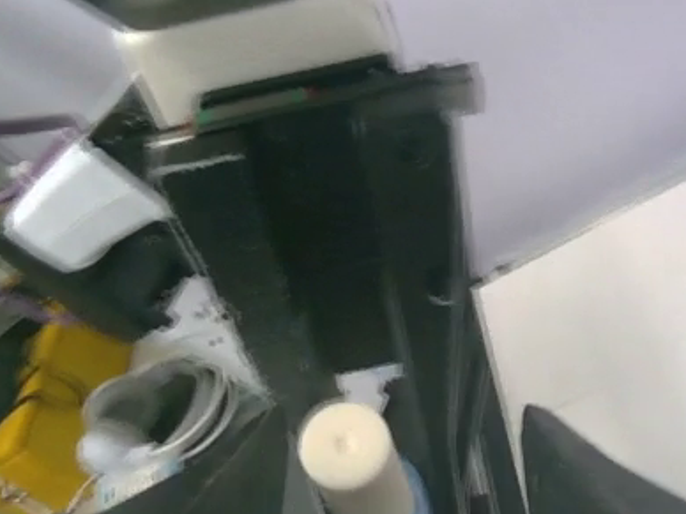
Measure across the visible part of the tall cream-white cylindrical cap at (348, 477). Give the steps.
Physical span ≈ 1.4 cm
Edge pixels: (321, 491), (397, 453)
Span in pixels = sqrt((397 - 321)^2 + (491 - 453)^2) = 85 px
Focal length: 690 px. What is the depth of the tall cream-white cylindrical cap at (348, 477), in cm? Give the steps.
Distance from the camera = focal length * physical span / span in pixels = 690 * 1.4 / 85 = 11.4 cm
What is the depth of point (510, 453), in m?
0.68
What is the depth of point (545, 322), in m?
0.76
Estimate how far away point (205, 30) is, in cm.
15.0
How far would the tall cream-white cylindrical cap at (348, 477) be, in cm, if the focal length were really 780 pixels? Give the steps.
Distance from the camera = focal length * physical span / span in pixels = 780 * 1.4 / 85 = 12.8 cm
